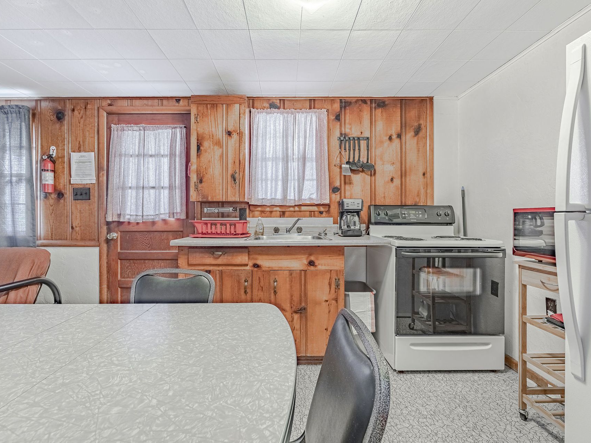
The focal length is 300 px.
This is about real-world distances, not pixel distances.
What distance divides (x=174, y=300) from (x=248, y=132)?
1.94m

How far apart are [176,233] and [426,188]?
8.23 ft

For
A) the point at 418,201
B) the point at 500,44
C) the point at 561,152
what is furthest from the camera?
the point at 418,201

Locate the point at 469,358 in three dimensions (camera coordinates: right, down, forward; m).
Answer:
(1.24, 0.97, 2.14)

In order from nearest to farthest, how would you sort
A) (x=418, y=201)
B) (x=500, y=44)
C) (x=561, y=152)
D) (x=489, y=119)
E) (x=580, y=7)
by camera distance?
(x=561, y=152), (x=580, y=7), (x=500, y=44), (x=489, y=119), (x=418, y=201)

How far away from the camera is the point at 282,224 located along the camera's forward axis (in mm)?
2964

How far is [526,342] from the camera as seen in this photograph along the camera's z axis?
1776 millimetres

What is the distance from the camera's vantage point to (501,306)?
84.3 inches

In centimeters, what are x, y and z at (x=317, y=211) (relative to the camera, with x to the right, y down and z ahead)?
(22, -9, 298)

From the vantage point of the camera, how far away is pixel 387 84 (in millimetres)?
2664

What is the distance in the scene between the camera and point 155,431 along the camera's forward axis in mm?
505

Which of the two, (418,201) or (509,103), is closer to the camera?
(509,103)

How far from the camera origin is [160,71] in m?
2.46

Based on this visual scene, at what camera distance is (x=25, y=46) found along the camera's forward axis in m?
2.11

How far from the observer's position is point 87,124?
9.92 feet

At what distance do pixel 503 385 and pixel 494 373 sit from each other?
0.53ft

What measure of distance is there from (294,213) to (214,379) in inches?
92.9

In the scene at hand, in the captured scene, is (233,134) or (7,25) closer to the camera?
(7,25)

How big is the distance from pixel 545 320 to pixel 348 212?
1.56 metres

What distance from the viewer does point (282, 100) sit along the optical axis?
2.98m

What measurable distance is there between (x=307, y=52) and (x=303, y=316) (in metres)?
1.93

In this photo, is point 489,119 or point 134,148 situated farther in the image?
point 134,148

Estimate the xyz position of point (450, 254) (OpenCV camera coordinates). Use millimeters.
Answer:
(1089, 234, 2119)
